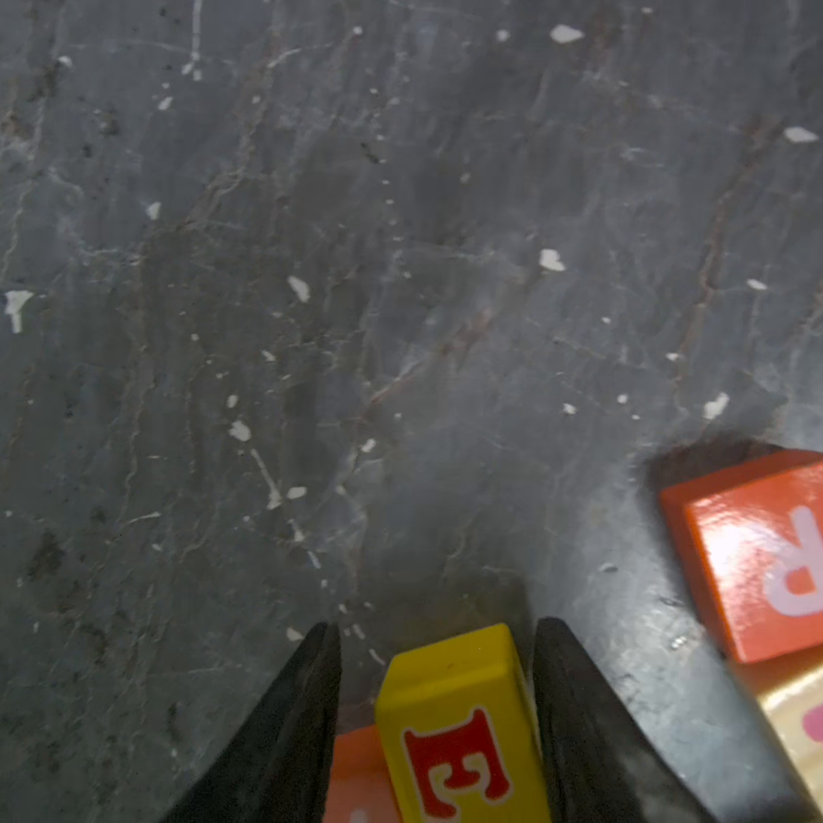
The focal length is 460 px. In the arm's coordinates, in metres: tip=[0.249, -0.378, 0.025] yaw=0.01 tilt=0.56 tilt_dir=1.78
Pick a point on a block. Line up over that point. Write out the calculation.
Block: at (485, 786)
Where the gripper would land: (442, 631)
Gap right in the image ≈ 0.010 m
Gap up in the image ≈ -0.015 m
Image right, in the arm's axes = (cos(yaw), sin(yaw)) = (cos(0.01), sin(0.01)) = (1.000, 0.010)
Image up, in the arm's axes = (-sin(yaw), cos(yaw)) = (-0.010, 1.000)
Move = gap right * image right + gap up * image up = 0.010 * (1.000, 0.010) + (-0.015) * (-0.010, 1.000) = (0.010, -0.015) m
New position = tip + move = (0.249, -0.378) + (0.010, -0.015) = (0.259, -0.393) m
Length of the move = sqrt(0.010^2 + (-0.015)^2) = 0.018 m
Lined up already (within 0.02 m)? 0.018 < 0.02, so yes
